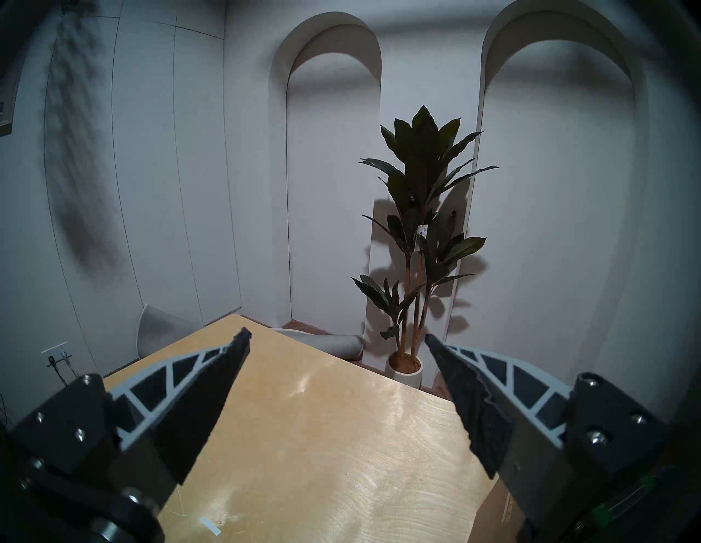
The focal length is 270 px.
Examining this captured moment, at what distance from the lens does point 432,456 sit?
47.8cm

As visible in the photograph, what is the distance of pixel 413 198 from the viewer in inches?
46.96

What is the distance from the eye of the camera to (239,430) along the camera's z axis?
0.527 metres

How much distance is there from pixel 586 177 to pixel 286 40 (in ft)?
6.115

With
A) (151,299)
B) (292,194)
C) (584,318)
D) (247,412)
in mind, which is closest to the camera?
(247,412)

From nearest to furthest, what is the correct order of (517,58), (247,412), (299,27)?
(247,412)
(517,58)
(299,27)

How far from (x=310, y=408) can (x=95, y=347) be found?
159.8cm

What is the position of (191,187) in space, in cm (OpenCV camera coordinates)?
(-104.2, -56.3, 173.1)

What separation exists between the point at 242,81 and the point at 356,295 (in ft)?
5.601

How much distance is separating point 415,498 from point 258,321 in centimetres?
211.6

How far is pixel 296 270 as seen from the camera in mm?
2184

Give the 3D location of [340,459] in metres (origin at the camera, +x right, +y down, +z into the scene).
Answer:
(-0.007, 0.364, 0.477)

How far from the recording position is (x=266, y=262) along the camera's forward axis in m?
2.081

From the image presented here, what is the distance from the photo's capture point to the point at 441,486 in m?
0.418

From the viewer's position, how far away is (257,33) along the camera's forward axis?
150.3cm

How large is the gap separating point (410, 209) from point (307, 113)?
114.3 cm

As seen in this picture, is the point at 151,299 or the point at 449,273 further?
the point at 151,299

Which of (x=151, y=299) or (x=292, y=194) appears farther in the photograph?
(x=292, y=194)

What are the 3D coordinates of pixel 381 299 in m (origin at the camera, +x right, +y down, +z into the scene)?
(0.195, 0.155, 1.388)

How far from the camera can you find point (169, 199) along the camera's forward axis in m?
1.611

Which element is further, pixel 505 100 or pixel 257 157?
pixel 257 157

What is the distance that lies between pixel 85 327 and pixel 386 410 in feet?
5.658

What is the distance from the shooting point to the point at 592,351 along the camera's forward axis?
1.162 m
